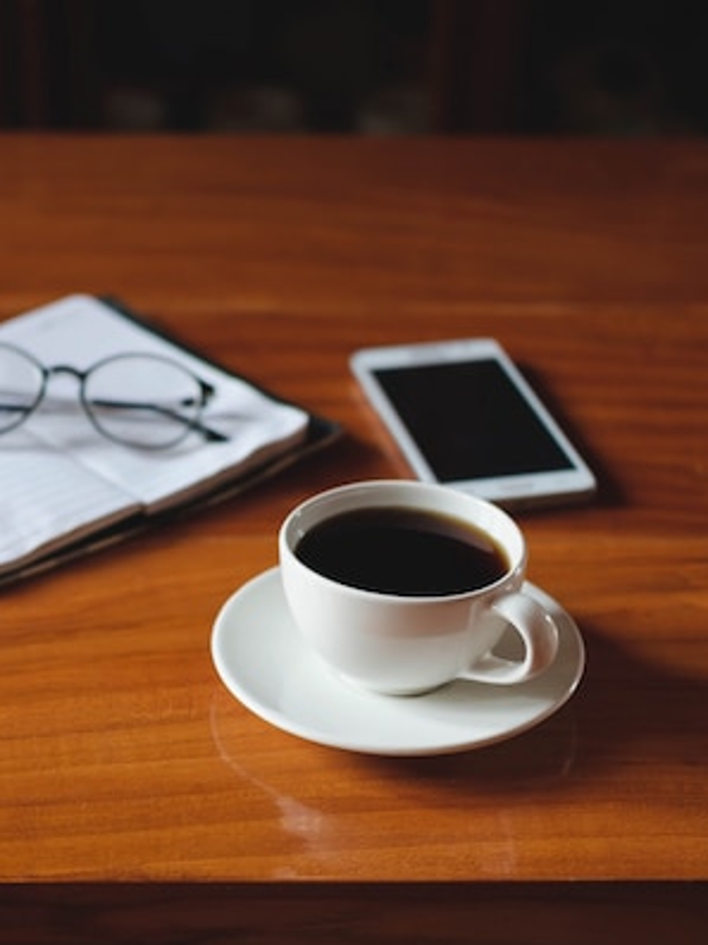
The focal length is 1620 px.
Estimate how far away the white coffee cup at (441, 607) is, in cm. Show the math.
Edges: (290, 614), (550, 614)
Actual size across the view: about 10.6 cm
Size in the image = 550 - 290 = 260 px
Depth = focal length * actual size / size in the image = 1620 * 10.6 / 260 = 66.0 cm
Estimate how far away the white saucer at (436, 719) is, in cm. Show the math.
Edges: (211, 654), (583, 677)
Actual size across the view: about 15.6 cm
Size in the image = sqrt((583 - 211)^2 + (677 - 654)^2) = 373 px
Depth = focal length * actual size / size in the image = 1620 * 15.6 / 373 = 67.8 cm
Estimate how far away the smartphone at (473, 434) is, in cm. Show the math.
Edges: (350, 357), (596, 491)
Actual size across the view: about 15.8 cm
Size in the image = sqrt((596 - 350)^2 + (491 - 357)^2) = 280 px
Depth = focal length * actual size / size in the image = 1620 * 15.8 / 280 = 91.4 cm
